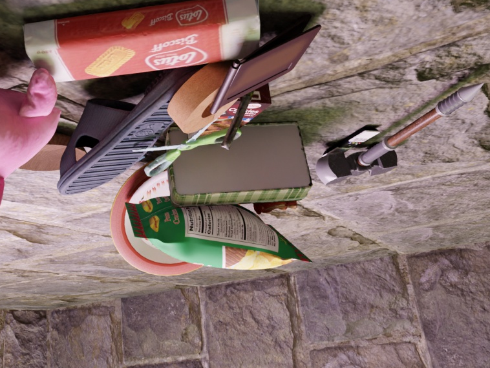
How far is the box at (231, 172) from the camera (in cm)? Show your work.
Edge pixels: (168, 169), (308, 163)
Physical span across the line of sight ≈ 20.3 cm
Span in pixels = √((308 - 168)² + (169 - 163)²) = 140 px
Focal length ≈ 590 px
Depth = focal length · physical span / span in pixels = 590 · 20.3 / 140 = 85.5 cm
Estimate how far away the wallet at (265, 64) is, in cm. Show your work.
Edge pixels: (215, 96), (320, 28)
Physical span across the line of sight ≈ 12.7 cm
Span in pixels = √((320 - 215)² + (96 - 28)²) = 125 px
Depth = focal length · physical span / span in pixels = 590 · 12.7 / 125 = 59.9 cm
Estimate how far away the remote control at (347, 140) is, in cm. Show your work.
Edge pixels: (323, 155), (379, 125)
Physical span across the line of sight ≈ 10.5 cm
Span in pixels = √((379 - 323)² + (155 - 125)²) = 64 px
Depth = focal length · physical span / span in pixels = 590 · 10.5 / 64 = 96.8 cm
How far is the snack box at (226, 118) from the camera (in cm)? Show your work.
Edge pixels: (200, 138), (271, 98)
Physical span across the line of sight ≈ 10.8 cm
Span in pixels = √((271 - 200)² + (138 - 98)²) = 81 px
Depth = focal length · physical span / span in pixels = 590 · 10.8 / 81 = 78.7 cm
